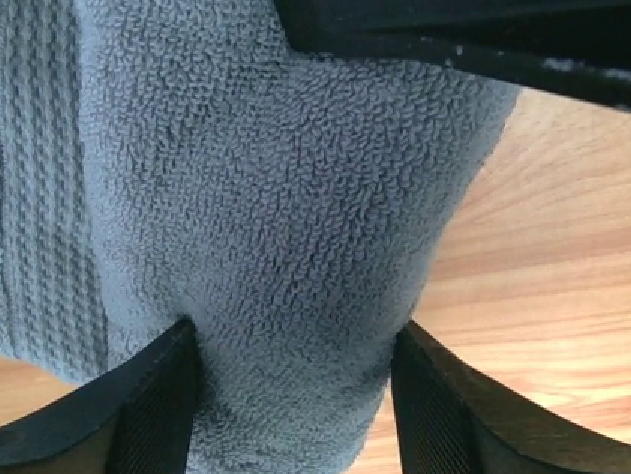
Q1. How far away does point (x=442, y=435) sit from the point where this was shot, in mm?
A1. 97 millimeters.

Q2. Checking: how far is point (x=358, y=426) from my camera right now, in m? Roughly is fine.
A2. 0.14 meters.

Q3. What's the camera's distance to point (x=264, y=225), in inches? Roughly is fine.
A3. 5 inches.

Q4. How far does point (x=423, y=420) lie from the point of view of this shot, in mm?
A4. 111 millimeters.

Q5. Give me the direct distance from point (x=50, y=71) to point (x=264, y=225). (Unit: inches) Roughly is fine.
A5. 2 inches.

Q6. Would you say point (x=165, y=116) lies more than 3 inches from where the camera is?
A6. Yes.

